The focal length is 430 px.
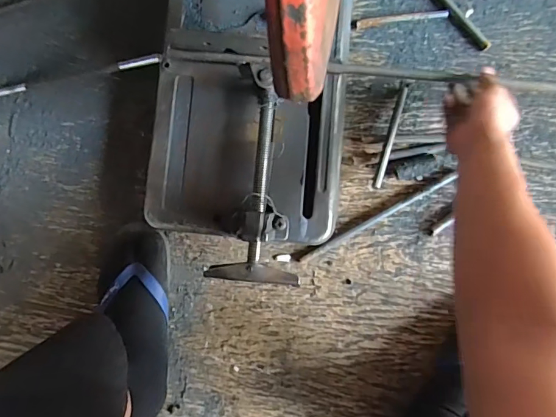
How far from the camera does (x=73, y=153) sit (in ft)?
2.171

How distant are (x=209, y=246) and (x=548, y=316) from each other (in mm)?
444

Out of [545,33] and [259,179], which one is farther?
[545,33]

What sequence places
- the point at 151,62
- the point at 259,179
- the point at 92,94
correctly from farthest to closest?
1. the point at 92,94
2. the point at 151,62
3. the point at 259,179

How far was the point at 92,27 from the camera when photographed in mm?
654

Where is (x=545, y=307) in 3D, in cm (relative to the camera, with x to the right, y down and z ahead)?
(17.6, 6.4, 29.4)

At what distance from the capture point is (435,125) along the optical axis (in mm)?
602

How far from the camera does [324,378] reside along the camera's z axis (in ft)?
2.041

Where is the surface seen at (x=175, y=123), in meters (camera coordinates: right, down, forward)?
(-0.141, -0.118, 0.578)

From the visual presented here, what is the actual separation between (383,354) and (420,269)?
127mm

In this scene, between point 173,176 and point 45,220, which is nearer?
point 173,176

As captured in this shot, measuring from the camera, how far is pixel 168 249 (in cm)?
64.2

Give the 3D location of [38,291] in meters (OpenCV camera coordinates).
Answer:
(-0.367, 0.126, 0.663)

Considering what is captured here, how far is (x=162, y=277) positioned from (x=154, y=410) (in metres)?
0.171

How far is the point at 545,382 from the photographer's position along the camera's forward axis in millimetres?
270

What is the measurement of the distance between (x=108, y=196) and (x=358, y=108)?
1.311 feet

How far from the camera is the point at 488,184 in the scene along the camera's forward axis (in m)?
0.380

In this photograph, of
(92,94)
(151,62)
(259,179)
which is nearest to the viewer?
(259,179)

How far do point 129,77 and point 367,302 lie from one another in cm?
48.1

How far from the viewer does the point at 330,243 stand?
0.613 metres

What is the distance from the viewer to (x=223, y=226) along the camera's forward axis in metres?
0.562

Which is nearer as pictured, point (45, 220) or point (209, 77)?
point (209, 77)

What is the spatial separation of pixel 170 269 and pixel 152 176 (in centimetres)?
14.6
